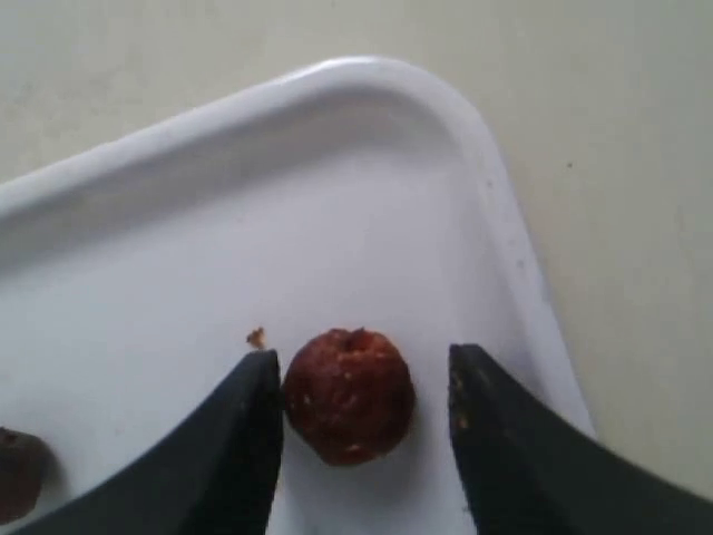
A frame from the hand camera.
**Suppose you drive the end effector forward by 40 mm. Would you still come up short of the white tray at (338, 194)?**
No

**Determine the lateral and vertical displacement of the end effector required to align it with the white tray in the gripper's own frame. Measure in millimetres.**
left: 6, up: 38

